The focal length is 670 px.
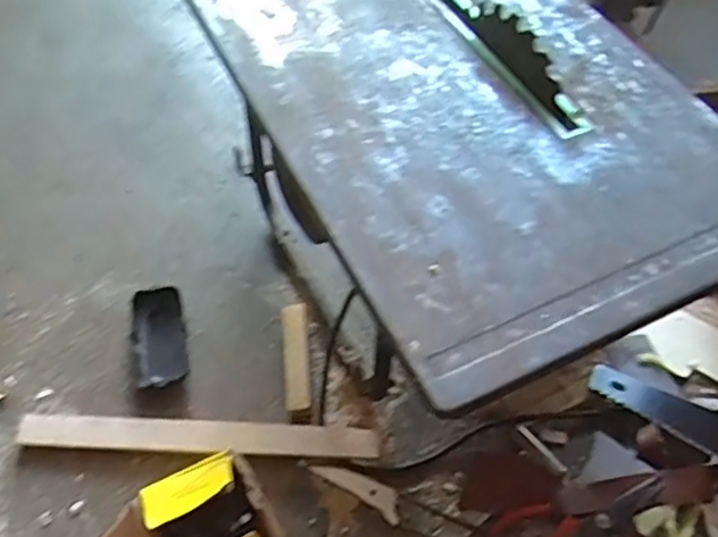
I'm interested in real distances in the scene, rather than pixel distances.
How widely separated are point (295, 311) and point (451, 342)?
0.960 ft

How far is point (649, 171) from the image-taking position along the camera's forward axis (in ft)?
1.607

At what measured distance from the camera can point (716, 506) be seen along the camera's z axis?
1.911 ft

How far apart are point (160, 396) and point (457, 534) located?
0.974ft

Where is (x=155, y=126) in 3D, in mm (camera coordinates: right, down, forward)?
(-264, -184, 871)

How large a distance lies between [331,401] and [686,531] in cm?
32.6

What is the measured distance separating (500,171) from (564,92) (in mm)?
94

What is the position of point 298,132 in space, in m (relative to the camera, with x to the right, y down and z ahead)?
(-0.046, -0.104, 0.510)

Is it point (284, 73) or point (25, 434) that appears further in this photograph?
point (25, 434)

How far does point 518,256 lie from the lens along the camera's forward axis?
44.8 centimetres

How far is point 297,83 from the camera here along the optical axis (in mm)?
542

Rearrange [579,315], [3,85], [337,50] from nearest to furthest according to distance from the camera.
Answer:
[579,315], [337,50], [3,85]

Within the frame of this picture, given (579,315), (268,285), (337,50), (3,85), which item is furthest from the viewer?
(3,85)

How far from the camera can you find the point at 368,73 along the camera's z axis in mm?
555

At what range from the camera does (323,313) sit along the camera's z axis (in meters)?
0.681

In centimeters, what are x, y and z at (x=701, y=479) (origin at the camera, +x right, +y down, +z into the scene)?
(29.9, 18.4, 58.4)

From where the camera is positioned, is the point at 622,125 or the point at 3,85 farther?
the point at 3,85

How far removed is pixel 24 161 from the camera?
822 millimetres

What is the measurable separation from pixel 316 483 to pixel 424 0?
1.467ft

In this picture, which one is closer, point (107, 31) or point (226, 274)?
point (226, 274)

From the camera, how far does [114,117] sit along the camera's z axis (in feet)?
2.892

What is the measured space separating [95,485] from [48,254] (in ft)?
0.903

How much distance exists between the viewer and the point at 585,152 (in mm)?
502
